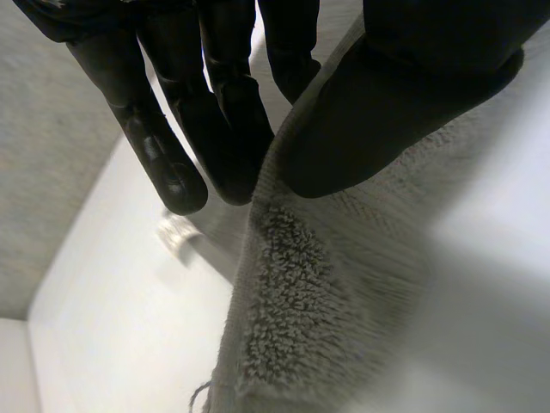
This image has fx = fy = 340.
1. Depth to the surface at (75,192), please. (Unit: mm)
623 millimetres or so.
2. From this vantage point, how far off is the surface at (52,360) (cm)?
46.4 centimetres or so.
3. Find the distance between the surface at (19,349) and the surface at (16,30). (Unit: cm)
About 49.8 centimetres, straight-line.
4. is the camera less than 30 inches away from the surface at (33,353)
Yep
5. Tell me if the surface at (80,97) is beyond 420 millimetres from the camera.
Yep
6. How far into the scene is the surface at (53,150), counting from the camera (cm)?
58.6 centimetres or so.
